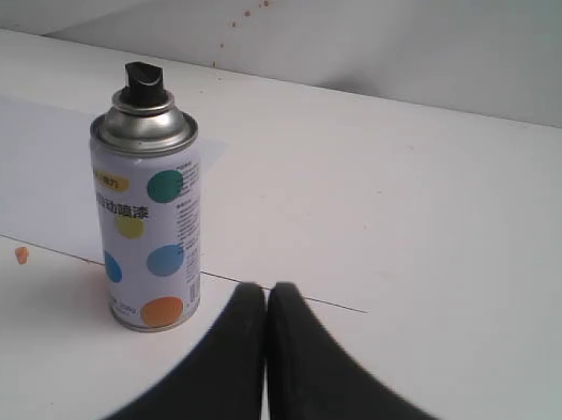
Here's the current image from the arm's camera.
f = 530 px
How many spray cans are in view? Just one
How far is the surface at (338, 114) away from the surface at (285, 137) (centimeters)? ~9.7 centimeters.
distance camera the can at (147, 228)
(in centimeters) ~29.1 centimeters.
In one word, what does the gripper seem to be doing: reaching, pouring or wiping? Reaching
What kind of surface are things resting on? They are on a plain, pale, flat surface with a few small orange-brown marks.
